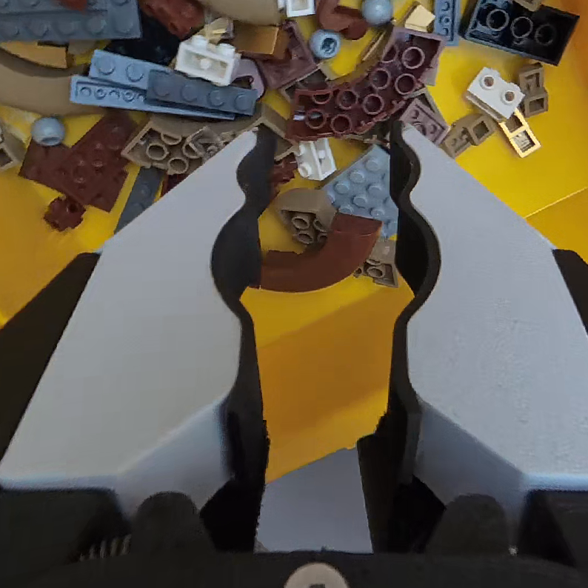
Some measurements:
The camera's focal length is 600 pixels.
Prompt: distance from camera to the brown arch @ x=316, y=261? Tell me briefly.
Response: Its depth is about 205 mm.

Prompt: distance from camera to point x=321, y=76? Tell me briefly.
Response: Its depth is about 178 mm.

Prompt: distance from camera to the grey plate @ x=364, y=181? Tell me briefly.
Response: Its depth is about 194 mm.

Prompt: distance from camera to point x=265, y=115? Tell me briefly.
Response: Its depth is about 178 mm.

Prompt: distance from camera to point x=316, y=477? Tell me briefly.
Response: Its depth is about 300 mm.

